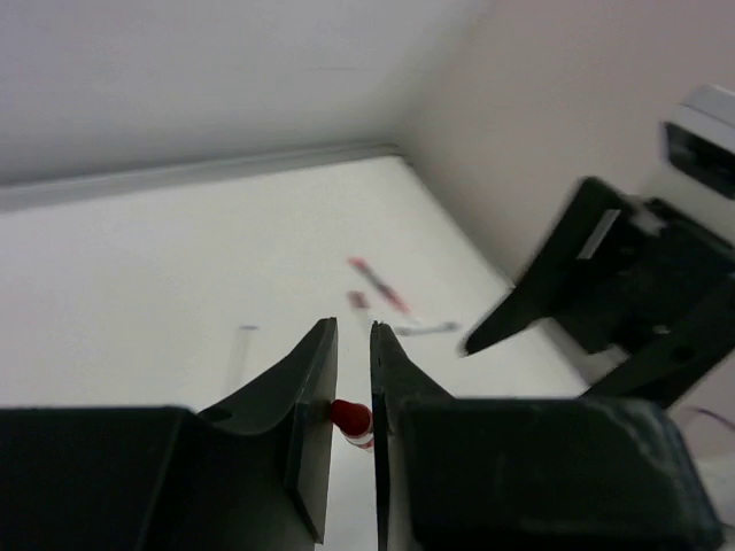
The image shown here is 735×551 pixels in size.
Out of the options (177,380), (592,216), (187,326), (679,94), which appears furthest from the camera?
(679,94)

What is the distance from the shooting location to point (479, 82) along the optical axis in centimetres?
91.0

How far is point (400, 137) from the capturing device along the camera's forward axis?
1066mm

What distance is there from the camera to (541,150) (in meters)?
0.876

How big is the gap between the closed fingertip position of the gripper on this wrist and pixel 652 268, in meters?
0.183

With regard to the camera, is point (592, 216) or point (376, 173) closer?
point (592, 216)

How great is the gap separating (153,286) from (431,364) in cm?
39.2

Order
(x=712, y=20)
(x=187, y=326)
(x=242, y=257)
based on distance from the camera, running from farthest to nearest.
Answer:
1. (x=712, y=20)
2. (x=242, y=257)
3. (x=187, y=326)

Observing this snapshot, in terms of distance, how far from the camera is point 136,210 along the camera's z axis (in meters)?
0.559

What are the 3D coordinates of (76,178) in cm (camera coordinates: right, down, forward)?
(-37.5, -12.4, 56.5)

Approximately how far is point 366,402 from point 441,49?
2.313ft

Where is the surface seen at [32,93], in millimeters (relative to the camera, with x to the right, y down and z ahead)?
(-353, -190, 464)

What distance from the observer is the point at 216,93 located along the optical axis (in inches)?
24.35

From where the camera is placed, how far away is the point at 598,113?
0.794m

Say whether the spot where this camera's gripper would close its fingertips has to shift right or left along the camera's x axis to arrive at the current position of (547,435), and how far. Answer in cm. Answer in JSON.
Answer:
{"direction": "right", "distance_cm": 1.9}

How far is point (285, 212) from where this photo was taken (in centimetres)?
69.4

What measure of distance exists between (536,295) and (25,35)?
50.9 cm

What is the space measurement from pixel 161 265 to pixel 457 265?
1.716 feet

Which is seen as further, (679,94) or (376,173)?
(376,173)

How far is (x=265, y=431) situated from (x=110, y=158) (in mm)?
651

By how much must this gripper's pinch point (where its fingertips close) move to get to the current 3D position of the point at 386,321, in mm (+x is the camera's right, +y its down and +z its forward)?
(29, 50, 523)

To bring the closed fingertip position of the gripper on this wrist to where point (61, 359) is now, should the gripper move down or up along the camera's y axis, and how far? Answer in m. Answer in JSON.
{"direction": "down", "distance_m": 0.061}

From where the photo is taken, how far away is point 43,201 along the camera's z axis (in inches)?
20.24

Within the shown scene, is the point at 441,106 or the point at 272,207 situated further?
the point at 441,106

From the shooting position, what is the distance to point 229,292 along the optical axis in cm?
56.1

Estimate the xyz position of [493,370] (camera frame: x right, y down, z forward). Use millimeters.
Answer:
(199, 154, 735)

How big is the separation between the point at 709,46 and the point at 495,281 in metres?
0.496
